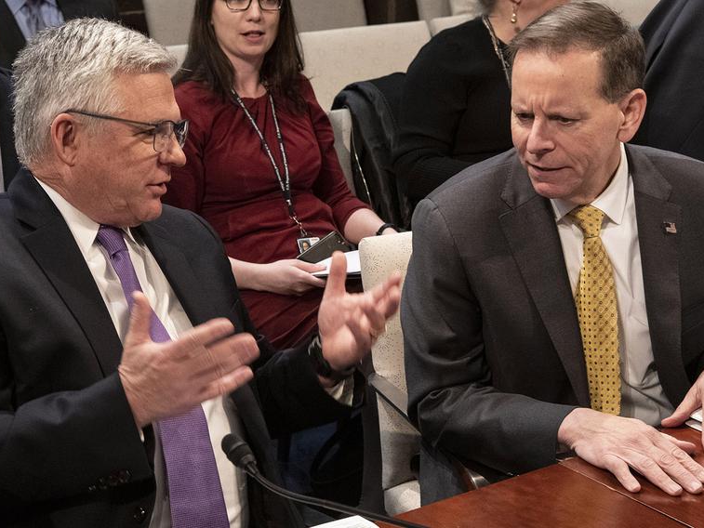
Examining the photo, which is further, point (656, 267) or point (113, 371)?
point (656, 267)

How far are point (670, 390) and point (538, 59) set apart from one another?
69 cm

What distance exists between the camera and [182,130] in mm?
1755

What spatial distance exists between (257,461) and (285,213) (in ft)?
4.55

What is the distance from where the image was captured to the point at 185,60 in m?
3.04

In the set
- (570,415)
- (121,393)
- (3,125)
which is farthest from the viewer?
(3,125)

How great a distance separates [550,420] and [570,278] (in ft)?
1.04

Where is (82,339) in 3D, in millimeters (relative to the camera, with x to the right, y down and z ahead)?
(-434, 122, 1534)

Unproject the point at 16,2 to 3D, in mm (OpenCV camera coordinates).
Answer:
(-1140, -889, 3243)

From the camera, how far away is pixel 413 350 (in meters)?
1.84

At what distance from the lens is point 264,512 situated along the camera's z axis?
1.71 m

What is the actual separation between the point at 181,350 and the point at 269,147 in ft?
5.79

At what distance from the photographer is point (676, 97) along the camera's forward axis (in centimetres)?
231

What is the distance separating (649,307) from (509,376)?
30 cm

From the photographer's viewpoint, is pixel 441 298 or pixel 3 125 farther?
pixel 3 125

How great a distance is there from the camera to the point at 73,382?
152 centimetres

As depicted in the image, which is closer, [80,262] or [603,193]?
[80,262]

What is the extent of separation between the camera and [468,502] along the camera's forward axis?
53.6 inches

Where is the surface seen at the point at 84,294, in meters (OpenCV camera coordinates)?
(-0.44, 0.05, 1.57)

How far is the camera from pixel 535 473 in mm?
1438

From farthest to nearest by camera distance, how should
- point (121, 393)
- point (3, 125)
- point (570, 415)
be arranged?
point (3, 125)
point (570, 415)
point (121, 393)

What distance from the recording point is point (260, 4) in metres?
2.98

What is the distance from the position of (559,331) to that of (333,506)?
2.26 ft
